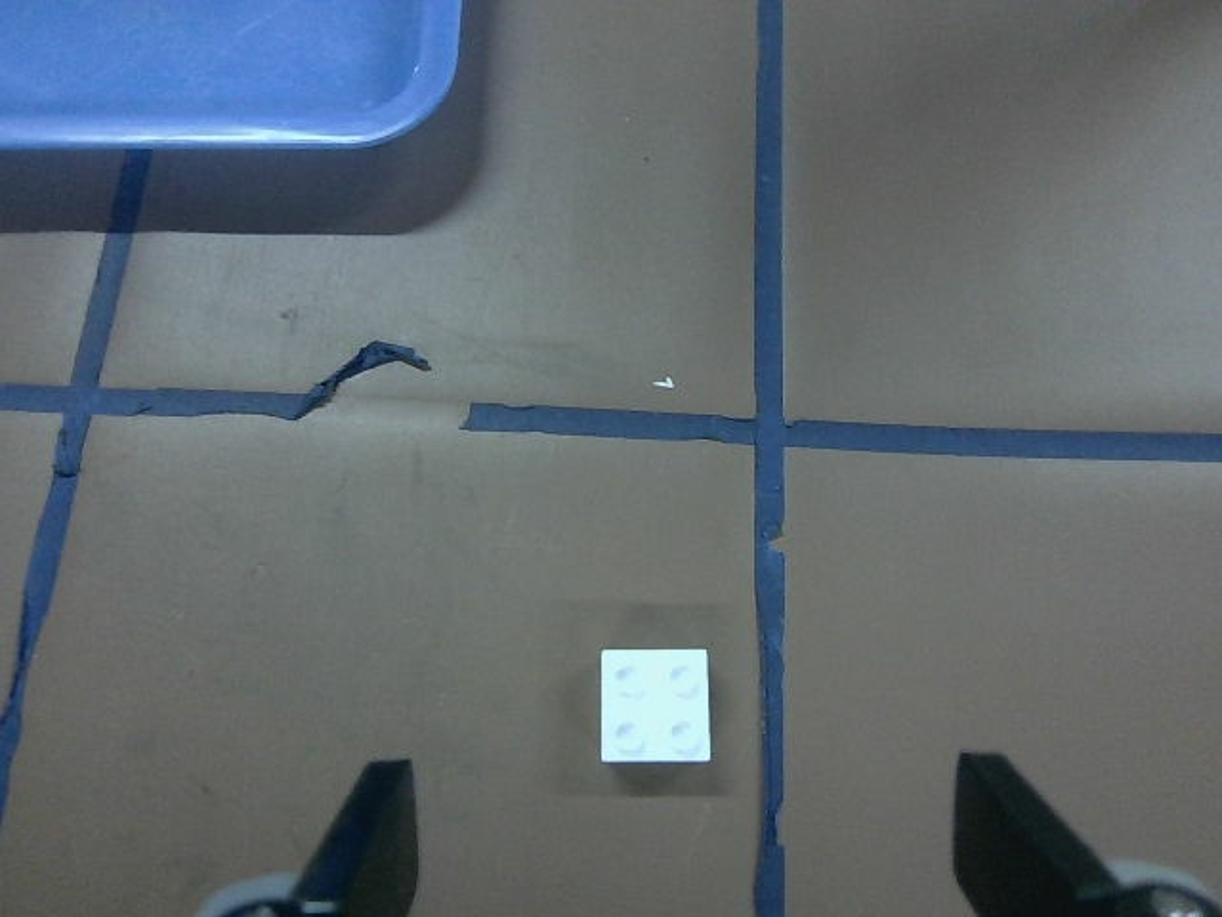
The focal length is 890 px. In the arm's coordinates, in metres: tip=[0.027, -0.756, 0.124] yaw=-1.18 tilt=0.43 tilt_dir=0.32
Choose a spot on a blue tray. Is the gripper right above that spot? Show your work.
Blue tray: pixel (96, 71)
Where the gripper would land: (645, 769)
Gap right in the picture ≈ -0.206 m
Gap up in the picture ≈ 0.260 m
Picture right, in the arm's axes = (cos(yaw), sin(yaw)) = (cos(-1.18), sin(-1.18)) = (0.381, -0.925)
Picture up, in the arm's axes = (-sin(yaw), cos(yaw)) = (0.925, 0.381)
Move = gap right * picture right + gap up * picture up = -0.206 * (0.381, -0.925) + 0.260 * (0.925, 0.381) = (0.162, 0.290) m
Goal = tip + move = (0.027, -0.756) + (0.162, 0.290) = (0.189, -0.466) m
Distance to move = sqrt(0.162^2 + 0.290^2) = 0.332 m
Lined up (within 0.02 m)? 0.332 >= 0.02, so no
